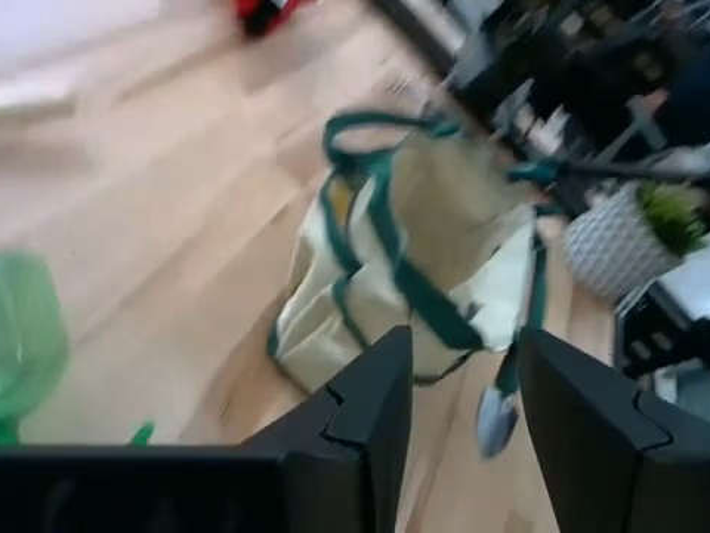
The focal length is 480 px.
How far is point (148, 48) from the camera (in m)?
0.399
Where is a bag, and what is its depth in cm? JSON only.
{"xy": [364, 279], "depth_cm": 27.2}
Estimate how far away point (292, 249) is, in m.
0.402
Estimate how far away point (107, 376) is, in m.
0.273
